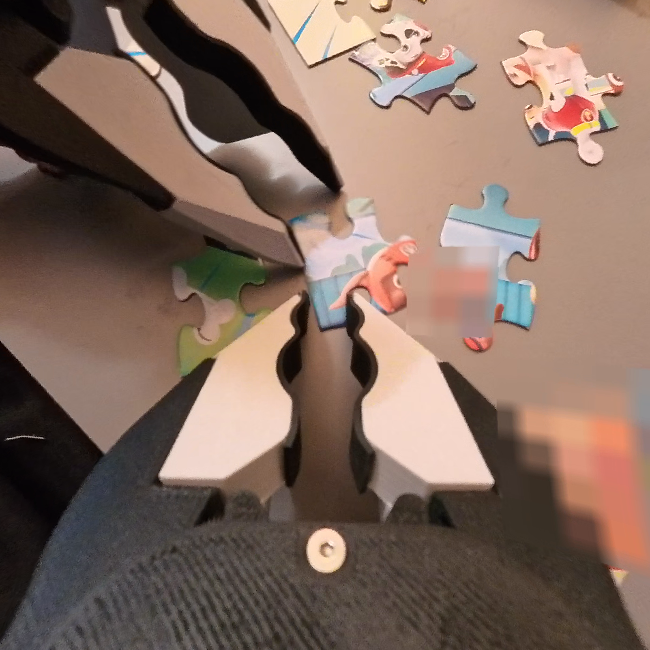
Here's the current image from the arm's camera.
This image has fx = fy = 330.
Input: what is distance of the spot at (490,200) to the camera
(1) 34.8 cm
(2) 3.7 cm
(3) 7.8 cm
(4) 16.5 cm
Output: (4)
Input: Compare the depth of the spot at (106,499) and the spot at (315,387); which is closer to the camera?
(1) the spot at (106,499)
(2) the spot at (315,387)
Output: (1)
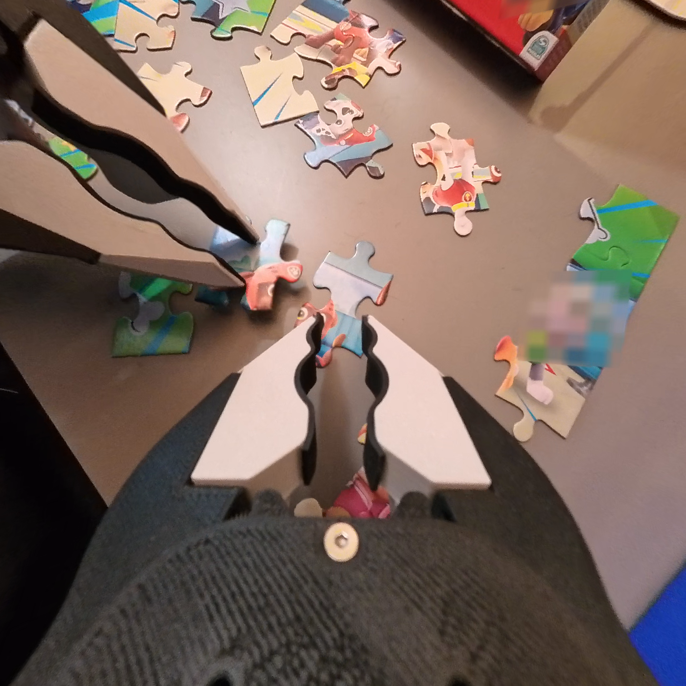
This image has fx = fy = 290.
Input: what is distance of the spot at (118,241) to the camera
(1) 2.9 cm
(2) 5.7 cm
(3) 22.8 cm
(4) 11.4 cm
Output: (4)
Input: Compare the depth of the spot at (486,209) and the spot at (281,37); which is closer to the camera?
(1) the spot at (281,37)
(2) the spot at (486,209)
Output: (2)
